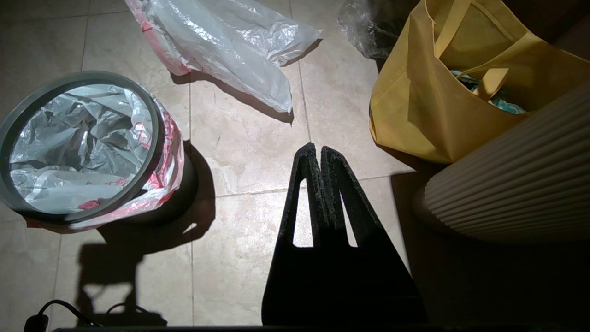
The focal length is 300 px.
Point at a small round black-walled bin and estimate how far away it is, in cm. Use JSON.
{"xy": [164, 215], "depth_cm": 63.5}
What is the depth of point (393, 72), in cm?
62.1
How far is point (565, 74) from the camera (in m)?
0.454
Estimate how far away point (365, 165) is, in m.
0.732
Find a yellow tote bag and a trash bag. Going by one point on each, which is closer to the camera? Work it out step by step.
Yellow tote bag: at (435, 120), depth ≈ 56.6 cm
Trash bag: at (226, 38), depth ≈ 64.8 cm
Comparison: 56.6 < 64.8
Closer to the camera: yellow tote bag
